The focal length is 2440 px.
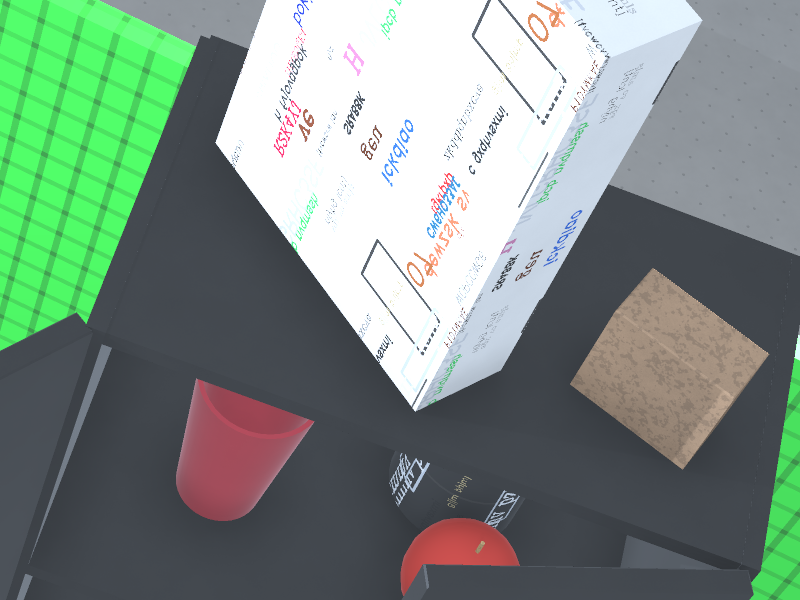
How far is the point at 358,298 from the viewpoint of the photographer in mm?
1241

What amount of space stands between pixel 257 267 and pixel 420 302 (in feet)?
0.353

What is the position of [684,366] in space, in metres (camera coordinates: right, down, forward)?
(0.142, 0.033, 1.216)

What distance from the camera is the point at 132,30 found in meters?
1.641

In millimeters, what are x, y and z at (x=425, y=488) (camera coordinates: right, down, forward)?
(15, 112, 1456)

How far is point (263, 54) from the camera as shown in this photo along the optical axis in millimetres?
1229

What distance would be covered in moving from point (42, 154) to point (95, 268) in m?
0.115

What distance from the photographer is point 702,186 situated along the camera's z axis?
3.257 metres

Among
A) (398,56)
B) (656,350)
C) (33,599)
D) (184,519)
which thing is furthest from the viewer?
(33,599)

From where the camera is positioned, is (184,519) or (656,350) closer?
(656,350)

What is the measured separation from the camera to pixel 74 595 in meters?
1.673

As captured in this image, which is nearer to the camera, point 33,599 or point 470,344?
point 470,344

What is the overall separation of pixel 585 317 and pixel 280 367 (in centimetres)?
17.7

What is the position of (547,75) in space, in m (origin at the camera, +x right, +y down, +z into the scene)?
(0.064, -0.097, 1.052)

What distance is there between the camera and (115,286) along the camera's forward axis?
122.9cm

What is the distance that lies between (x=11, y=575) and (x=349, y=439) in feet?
0.759

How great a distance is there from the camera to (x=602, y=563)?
151.4cm

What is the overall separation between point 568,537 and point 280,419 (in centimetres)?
20.7

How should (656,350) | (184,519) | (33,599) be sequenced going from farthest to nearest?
(33,599)
(184,519)
(656,350)

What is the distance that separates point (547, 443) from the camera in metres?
1.250

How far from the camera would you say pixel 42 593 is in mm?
1667

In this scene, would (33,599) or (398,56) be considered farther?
(33,599)
